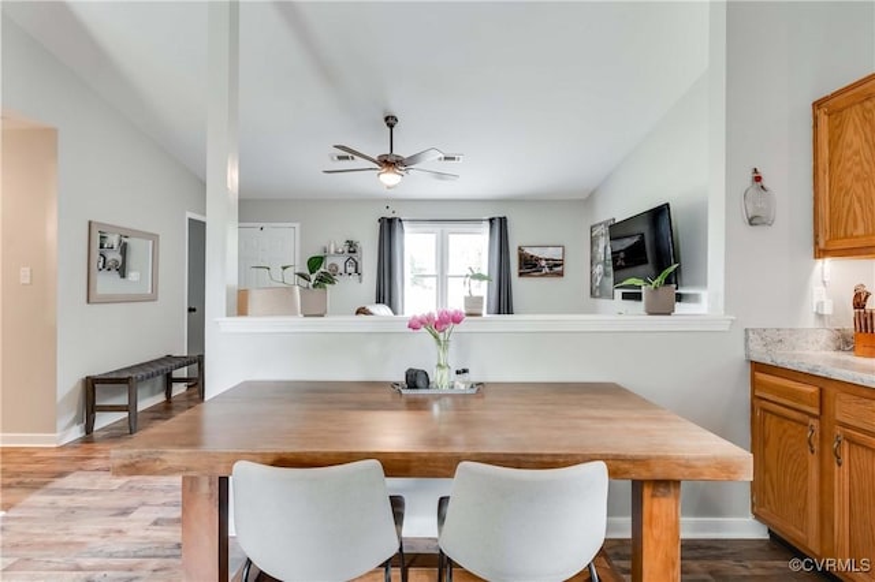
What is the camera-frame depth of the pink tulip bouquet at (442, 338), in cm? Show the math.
Opposite edges: (438, 309), (438, 388)
True size across the line of sight ≈ 33.5 cm
Size in pixels = 388 - 309 = 79 px
Focal length ≈ 460 px
Depth = focal length * true size / size in pixels = 460 * 33.5 / 79 = 195.1 cm
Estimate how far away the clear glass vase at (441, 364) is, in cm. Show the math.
Opposite edges: (442, 340), (442, 389)
True size across the line of sight ≈ 21.1 cm
Size in pixels = 389 - 340 = 49 px
Depth = focal length * true size / size in pixels = 460 * 21.1 / 49 = 198.1 cm
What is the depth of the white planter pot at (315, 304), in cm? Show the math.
Opposite edges: (313, 288), (313, 317)
True size across the line of sight ≈ 14.2 cm
Size in pixels = 317 - 288 = 29 px
Depth = focal length * true size / size in pixels = 460 * 14.2 / 29 = 225.2 cm
